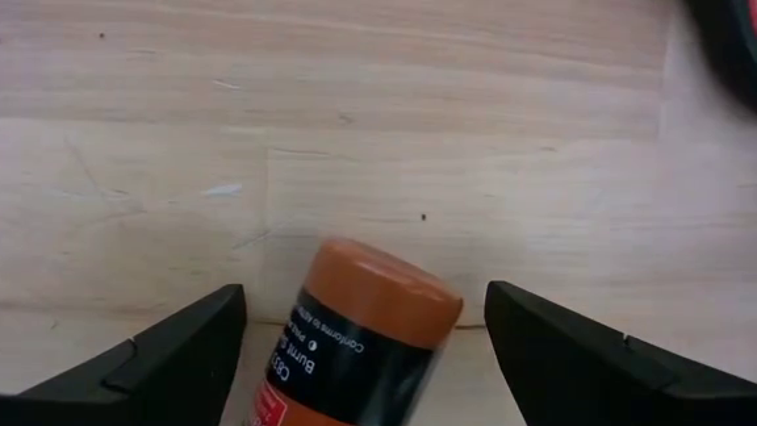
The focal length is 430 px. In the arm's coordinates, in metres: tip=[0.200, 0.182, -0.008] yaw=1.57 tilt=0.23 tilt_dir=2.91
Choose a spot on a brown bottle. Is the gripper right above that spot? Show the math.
Brown bottle: pixel (356, 355)
Spot straight below the gripper: (376, 305)
Gap right in the image ≈ -0.007 m
Gap up in the image ≈ -0.003 m
Image right, in the arm's axes = (cos(yaw), sin(yaw)) = (cos(1.57), sin(1.57)) = (0.001, 1.000)
Image up, in the arm's axes = (-sin(yaw), cos(yaw)) = (-1.000, 0.001)
Move = gap right * image right + gap up * image up = -0.007 * (0.001, 1.000) + (-0.003) * (-1.000, 0.001) = (0.003, -0.007) m
Goal = tip + move = (0.200, 0.182) + (0.003, -0.007) = (0.203, 0.175) m
Length of the move = sqrt(0.003^2 + (-0.007)^2) = 0.008 m
Lined up (within 0.02 m)? 0.008 < 0.02, so yes
